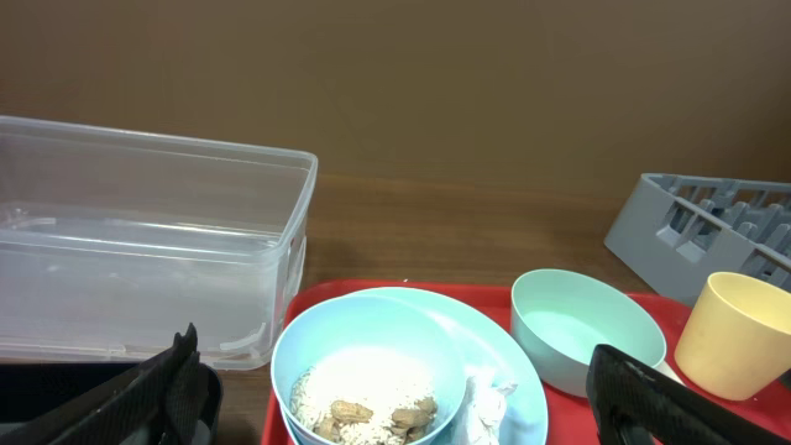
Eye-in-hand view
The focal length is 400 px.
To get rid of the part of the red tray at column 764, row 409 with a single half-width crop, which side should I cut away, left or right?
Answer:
right
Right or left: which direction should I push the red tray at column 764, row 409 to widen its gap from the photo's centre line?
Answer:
right
